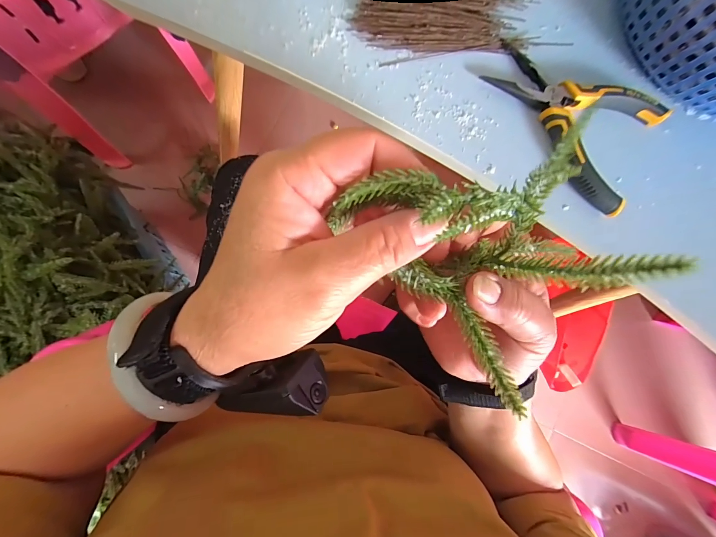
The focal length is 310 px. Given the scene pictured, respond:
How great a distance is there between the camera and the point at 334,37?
9.16 inches

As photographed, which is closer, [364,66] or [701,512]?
[364,66]

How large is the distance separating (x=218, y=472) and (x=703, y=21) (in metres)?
0.441

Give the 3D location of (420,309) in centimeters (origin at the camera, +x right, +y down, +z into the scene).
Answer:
(3.7, 2.4, 17.9)

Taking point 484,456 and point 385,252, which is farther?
point 484,456

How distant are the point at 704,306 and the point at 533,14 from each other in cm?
51.6

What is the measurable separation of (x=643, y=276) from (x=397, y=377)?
10.25 inches

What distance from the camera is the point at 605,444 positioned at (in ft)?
3.319

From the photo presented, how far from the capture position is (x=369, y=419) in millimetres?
289

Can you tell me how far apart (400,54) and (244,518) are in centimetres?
33.0

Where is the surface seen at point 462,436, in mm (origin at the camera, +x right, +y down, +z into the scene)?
(93, 150, 274)

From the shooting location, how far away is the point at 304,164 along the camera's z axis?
112mm

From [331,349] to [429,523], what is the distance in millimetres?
182

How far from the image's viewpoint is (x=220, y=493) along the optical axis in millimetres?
183

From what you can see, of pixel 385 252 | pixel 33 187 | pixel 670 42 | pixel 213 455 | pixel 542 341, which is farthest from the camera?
pixel 33 187

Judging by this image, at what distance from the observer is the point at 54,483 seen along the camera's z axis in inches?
6.89

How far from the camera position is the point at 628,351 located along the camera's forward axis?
3.013 feet

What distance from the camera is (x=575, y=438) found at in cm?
101.1

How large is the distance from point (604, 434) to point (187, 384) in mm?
1326

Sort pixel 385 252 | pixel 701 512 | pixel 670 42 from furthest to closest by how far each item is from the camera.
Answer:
pixel 701 512 → pixel 670 42 → pixel 385 252

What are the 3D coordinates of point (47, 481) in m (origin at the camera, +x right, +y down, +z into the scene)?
(-0.175, 0.120, 0.173)

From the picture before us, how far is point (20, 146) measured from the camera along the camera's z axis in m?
0.464

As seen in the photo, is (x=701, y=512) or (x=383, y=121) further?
(x=701, y=512)
